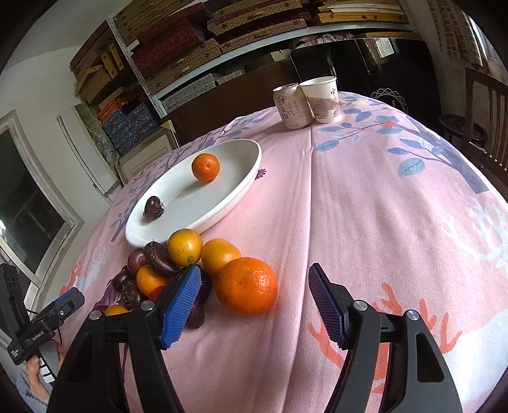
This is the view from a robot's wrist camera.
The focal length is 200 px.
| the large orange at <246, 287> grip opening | 0.045 metres |
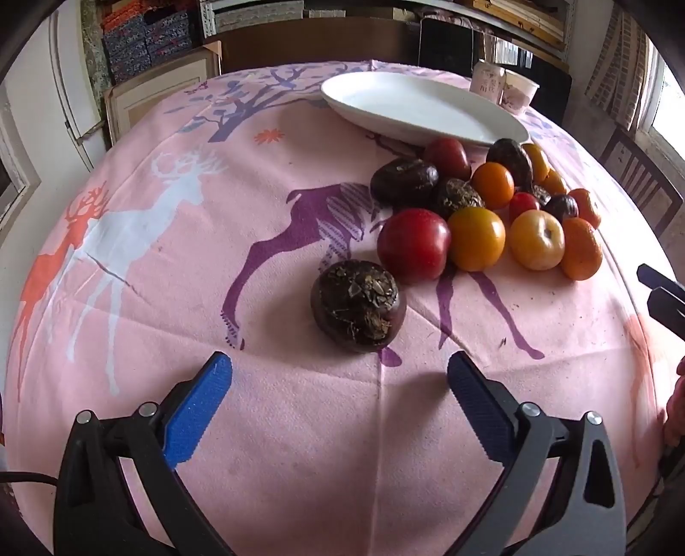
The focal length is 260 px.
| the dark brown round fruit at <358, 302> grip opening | 0.043 metres |
